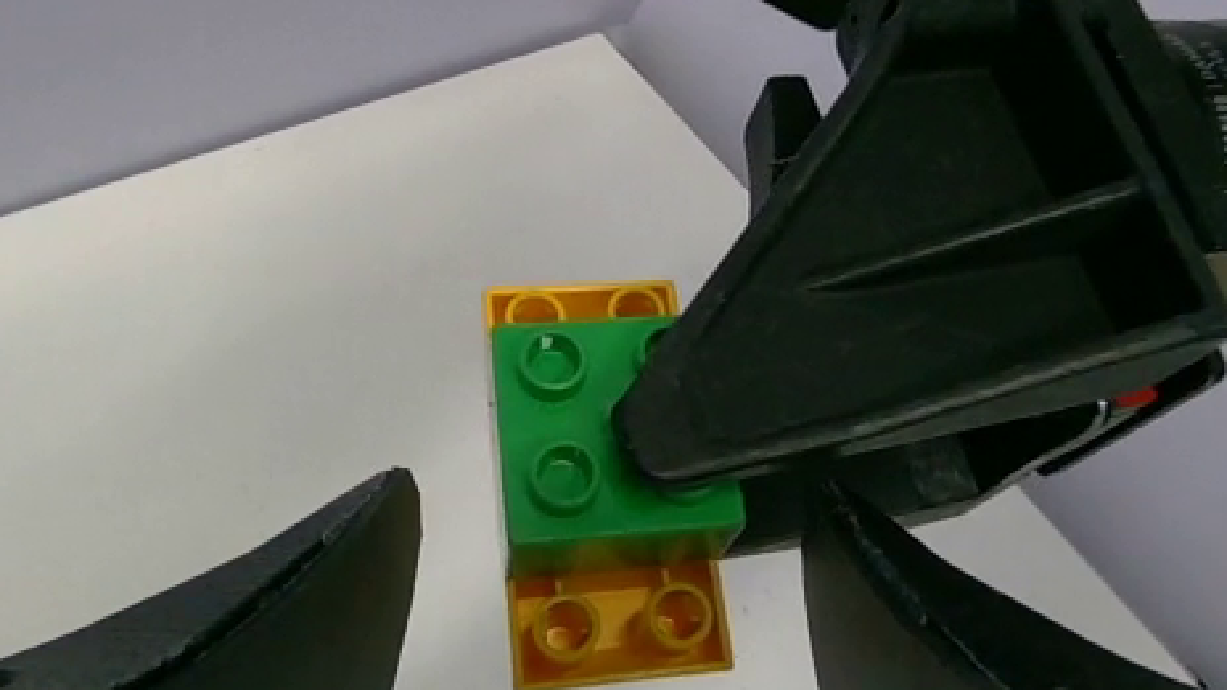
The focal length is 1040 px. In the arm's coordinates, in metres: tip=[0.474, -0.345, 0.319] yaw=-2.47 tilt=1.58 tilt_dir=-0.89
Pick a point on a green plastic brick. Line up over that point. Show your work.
Green plastic brick: at (583, 511)
Spot straight below the gripper: (605, 494)
Offset right in the image: about -0.008 m
Offset up in the image: about -0.010 m
Image right, in the arm's axes = (cos(yaw), sin(yaw)) = (cos(-2.47), sin(-2.47)) = (-0.783, -0.622)
Image up, in the arm's axes = (-sin(yaw), cos(yaw)) = (0.622, -0.783)
Move = offset right * image right + offset up * image up = -0.008 * (-0.783, -0.622) + (-0.010) * (0.622, -0.783) = (0.000, 0.013) m
Goal = tip + move = (0.474, -0.345) + (0.000, 0.013) = (0.474, -0.332) m
Length of the move = sqrt(0.000^2 + 0.013^2) = 0.013 m
Lined up before the move (within 0.02 m)? 0.013 < 0.02, so yes
